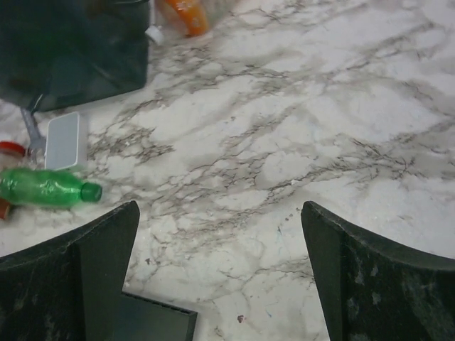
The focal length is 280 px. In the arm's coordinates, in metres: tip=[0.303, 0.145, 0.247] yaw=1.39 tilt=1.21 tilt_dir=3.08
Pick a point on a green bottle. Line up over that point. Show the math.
Green bottle: pixel (24, 186)
Where the gripper would land: (279, 242)
Offset right in the image ~ -0.378 m
Offset up in the image ~ 0.090 m
Image right, in the arm's axes = (cos(yaw), sin(yaw)) = (cos(1.39), sin(1.39)) = (0.180, 0.984)
Image up, in the arm's axes = (-sin(yaw), cos(yaw)) = (-0.984, 0.180)
Move = offset right * image right + offset up * image up = -0.378 * (0.180, 0.984) + 0.090 * (-0.984, 0.180) = (-0.157, -0.356) m
Goal = tip + move = (0.303, 0.145) + (-0.157, -0.356) = (0.146, -0.211) m
Length of the move = sqrt((-0.157)**2 + (-0.356)**2) = 0.389 m
Already lined up (within 0.02 m)? 0.389 >= 0.02, so no
